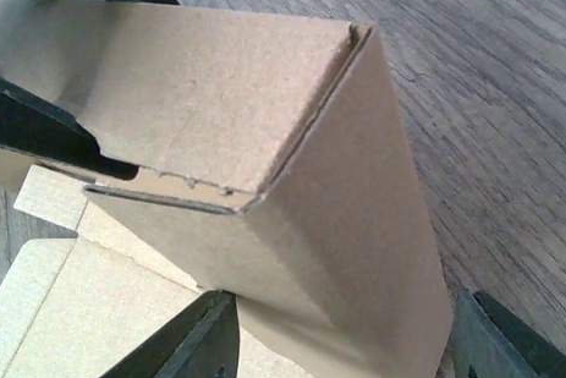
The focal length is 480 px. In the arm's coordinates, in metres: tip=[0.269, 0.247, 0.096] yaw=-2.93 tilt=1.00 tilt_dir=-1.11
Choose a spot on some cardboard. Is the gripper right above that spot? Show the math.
Cardboard: at (275, 190)
Going straight down, the gripper lands at: (345, 319)
Offset right in the image: about 0.008 m, ignoring height (the point only appears left of the landing spot because of the viewpoint)
Offset up in the image: about 0.008 m
Image right, in the arm's axes = (cos(yaw), sin(yaw)) = (cos(-2.93), sin(-2.93)) = (-0.978, -0.210)
Image up, in the arm's axes = (-sin(yaw), cos(yaw)) = (0.210, -0.978)
Move = offset right * image right + offset up * image up = 0.008 * (-0.978, -0.210) + 0.008 * (0.210, -0.978) = (-0.006, -0.010) m
Goal = tip + move = (0.269, 0.247) + (-0.006, -0.010) = (0.263, 0.237) m
Length of the move = sqrt((-0.006)^2 + (-0.010)^2) = 0.012 m
Lined up (within 0.02 m)? 0.012 < 0.02, so yes
